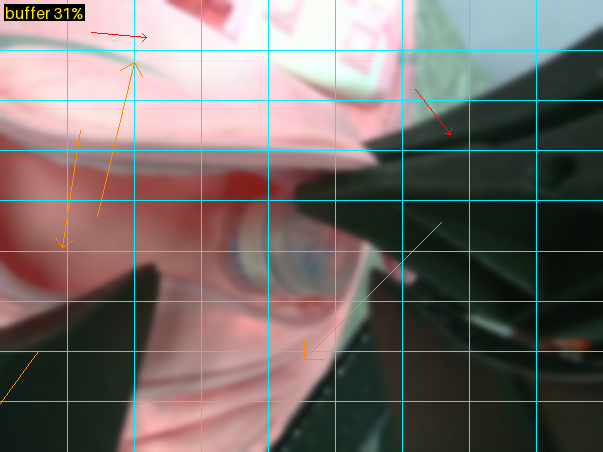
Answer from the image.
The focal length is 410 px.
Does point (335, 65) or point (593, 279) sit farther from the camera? point (335, 65)
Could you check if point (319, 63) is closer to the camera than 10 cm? nope
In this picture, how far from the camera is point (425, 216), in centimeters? 12.3 cm
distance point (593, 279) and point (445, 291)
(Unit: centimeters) 4.2 cm
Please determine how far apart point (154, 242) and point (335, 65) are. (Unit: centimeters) 16.5 cm
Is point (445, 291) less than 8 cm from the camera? nope
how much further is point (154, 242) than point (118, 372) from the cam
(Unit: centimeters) 8.7 cm
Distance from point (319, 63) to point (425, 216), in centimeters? 17.5 cm
